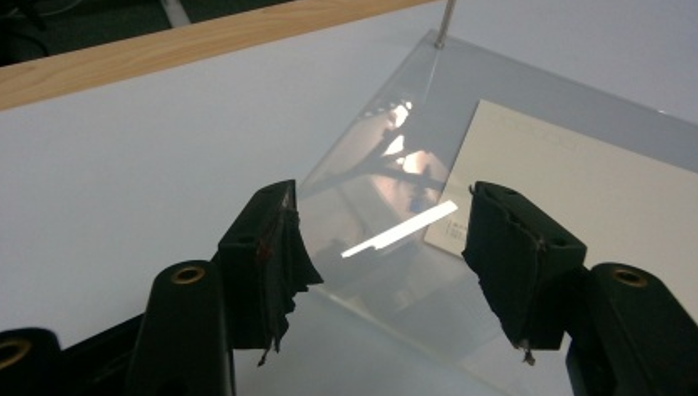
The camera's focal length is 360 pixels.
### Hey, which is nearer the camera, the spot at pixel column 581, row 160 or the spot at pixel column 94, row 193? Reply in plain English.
Weighing the spot at pixel column 581, row 160 against the spot at pixel column 94, row 193 for camera distance, the nearer is the spot at pixel column 94, row 193.

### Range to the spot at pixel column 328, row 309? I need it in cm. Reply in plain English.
In this image, the depth of the spot at pixel column 328, row 309 is roughly 17.5 centimetres.

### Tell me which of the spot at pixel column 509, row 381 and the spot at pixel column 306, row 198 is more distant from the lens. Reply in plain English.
Between the spot at pixel column 509, row 381 and the spot at pixel column 306, row 198, the more distant from the lens is the spot at pixel column 306, row 198.

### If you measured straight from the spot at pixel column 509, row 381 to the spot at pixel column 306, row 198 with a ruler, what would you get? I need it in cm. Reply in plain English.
The distance separating the spot at pixel column 509, row 381 and the spot at pixel column 306, row 198 is roughly 13.6 centimetres.

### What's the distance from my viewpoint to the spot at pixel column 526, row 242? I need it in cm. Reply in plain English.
The camera is separated from the spot at pixel column 526, row 242 by 7.7 centimetres.

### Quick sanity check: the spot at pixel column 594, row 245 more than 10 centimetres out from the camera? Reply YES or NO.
YES

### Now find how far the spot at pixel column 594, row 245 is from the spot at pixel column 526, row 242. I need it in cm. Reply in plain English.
Between the spot at pixel column 526, row 242 and the spot at pixel column 594, row 245, the distance is 16.4 centimetres.

